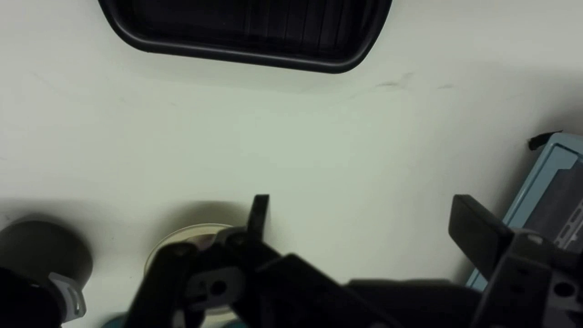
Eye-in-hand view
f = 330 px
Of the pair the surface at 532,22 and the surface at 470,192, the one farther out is the surface at 470,192.
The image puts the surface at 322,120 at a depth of 37.9 centimeters.
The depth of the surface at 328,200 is 42.9 centimeters.
